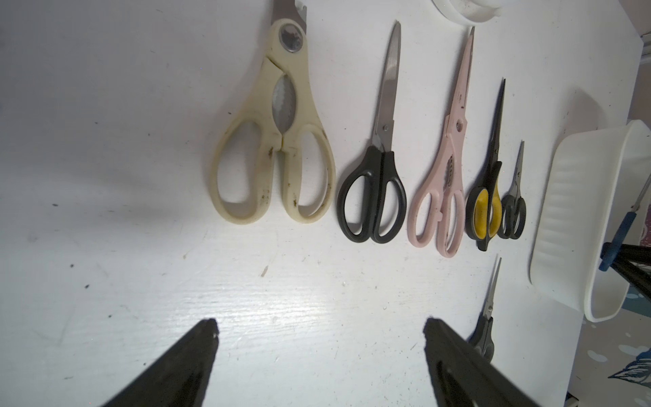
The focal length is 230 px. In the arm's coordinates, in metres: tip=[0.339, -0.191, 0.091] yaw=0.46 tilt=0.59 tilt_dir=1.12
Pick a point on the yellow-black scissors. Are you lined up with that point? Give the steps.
Yellow-black scissors: at (482, 205)
Going straight down, the gripper lands at: (271, 262)
Error right in the image ≈ 0.233 m
Error up in the image ≈ 0.024 m
Image right, in the arm's axes = (cos(yaw), sin(yaw)) = (cos(0.46), sin(0.46)) = (0.896, 0.444)
Image up, in the arm's axes = (-sin(yaw), cos(yaw)) = (-0.444, 0.896)
Move = error right × image right + error up × image up = 0.233 × (0.896, 0.444) + 0.024 × (-0.444, 0.896) = (0.198, 0.125) m
New position = tip + move = (0.339, -0.191) + (0.198, 0.125) = (0.537, -0.066) m
Distance to move = √(0.198² + 0.125²) = 0.234 m
Lined up (within 0.02 m)? 0.234 ≥ 0.02, so no
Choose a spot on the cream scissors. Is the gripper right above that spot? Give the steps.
Cream scissors: at (285, 54)
Going straight down, the gripper lands at: (271, 262)
Error right in the image ≈ 0.010 m
Error up in the image ≈ 0.128 m
Image right, in the arm's axes = (cos(yaw), sin(yaw)) = (cos(0.46), sin(0.46)) = (0.896, 0.444)
Image up, in the arm's axes = (-sin(yaw), cos(yaw)) = (-0.444, 0.896)
Move = error right × image right + error up × image up = 0.010 × (0.896, 0.444) + 0.128 × (-0.444, 0.896) = (-0.048, 0.119) m
New position = tip + move = (0.339, -0.191) + (-0.048, 0.119) = (0.291, -0.072) m
Distance to move = √((-0.048)² + 0.119²) = 0.128 m
Lined up (within 0.02 m)? 0.128 ≥ 0.02, so no
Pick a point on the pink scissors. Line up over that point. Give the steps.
Pink scissors: at (441, 185)
Going straight down, the gripper lands at: (271, 262)
Error right in the image ≈ 0.166 m
Error up in the image ≈ 0.047 m
Image right, in the arm's axes = (cos(yaw), sin(yaw)) = (cos(0.46), sin(0.46)) = (0.896, 0.444)
Image up, in the arm's axes = (-sin(yaw), cos(yaw)) = (-0.444, 0.896)
Move = error right × image right + error up × image up = 0.166 × (0.896, 0.444) + 0.047 × (-0.444, 0.896) = (0.128, 0.116) m
New position = tip + move = (0.339, -0.191) + (0.128, 0.116) = (0.467, -0.075) m
Distance to move = √(0.128² + 0.116²) = 0.173 m
Lined up to begin with (within 0.02 m)? 0.173 ≥ 0.02, so no
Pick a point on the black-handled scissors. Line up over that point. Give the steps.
Black-handled scissors: at (514, 205)
Going straight down, the gripper lands at: (271, 262)
Error right in the image ≈ 0.309 m
Error up in the image ≈ 0.019 m
Image right, in the arm's axes = (cos(yaw), sin(yaw)) = (cos(0.46), sin(0.46)) = (0.896, 0.444)
Image up, in the arm's axes = (-sin(yaw), cos(yaw)) = (-0.444, 0.896)
Move = error right × image right + error up × image up = 0.309 × (0.896, 0.444) + 0.019 × (-0.444, 0.896) = (0.268, 0.154) m
New position = tip + move = (0.339, -0.191) + (0.268, 0.154) = (0.607, -0.037) m
Distance to move = √(0.268² + 0.154²) = 0.309 m
Lined up to begin with (within 0.02 m)? 0.309 ≥ 0.02, so no
